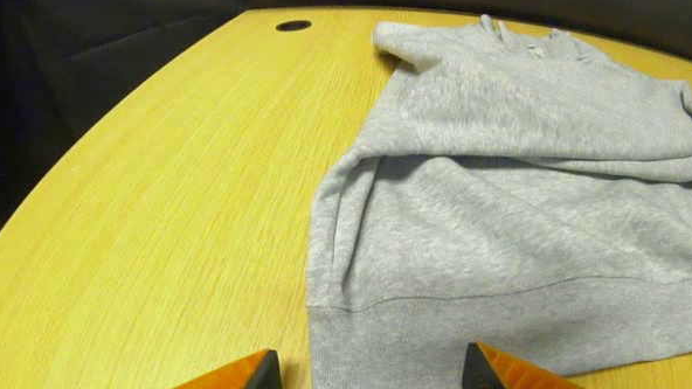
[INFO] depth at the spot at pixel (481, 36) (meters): 0.390
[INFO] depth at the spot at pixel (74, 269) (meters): 0.189
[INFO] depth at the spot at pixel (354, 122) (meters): 0.287
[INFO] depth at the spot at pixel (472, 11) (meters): 0.516
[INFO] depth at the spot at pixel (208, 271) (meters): 0.189
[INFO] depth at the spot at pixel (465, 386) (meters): 0.129
